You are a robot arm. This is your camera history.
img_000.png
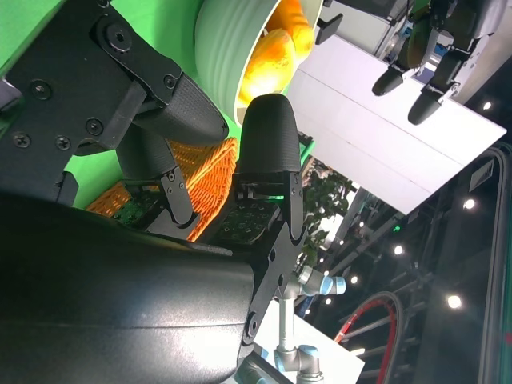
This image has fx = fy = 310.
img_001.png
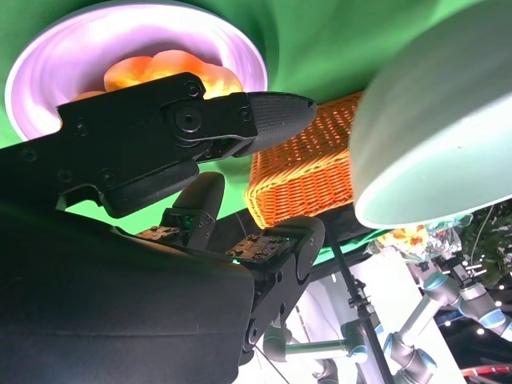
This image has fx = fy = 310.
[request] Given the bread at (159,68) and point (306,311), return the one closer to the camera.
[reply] The bread at (159,68)
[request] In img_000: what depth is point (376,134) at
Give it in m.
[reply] ~2.429 metres
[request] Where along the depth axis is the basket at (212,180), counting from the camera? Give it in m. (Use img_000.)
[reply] ~0.545 metres
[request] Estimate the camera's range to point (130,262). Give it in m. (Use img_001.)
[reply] ~0.057 metres
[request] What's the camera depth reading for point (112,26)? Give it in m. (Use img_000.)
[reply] ~0.065 metres
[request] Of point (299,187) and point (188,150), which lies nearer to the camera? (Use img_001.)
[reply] Point (188,150)
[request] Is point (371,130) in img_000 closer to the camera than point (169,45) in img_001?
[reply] No
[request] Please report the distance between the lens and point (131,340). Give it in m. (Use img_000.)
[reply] ~0.052 metres
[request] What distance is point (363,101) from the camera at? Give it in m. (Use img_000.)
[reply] ~2.360 metres
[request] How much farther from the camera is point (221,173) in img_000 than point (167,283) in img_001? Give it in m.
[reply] 0.462 metres
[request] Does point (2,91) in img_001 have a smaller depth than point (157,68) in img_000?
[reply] No
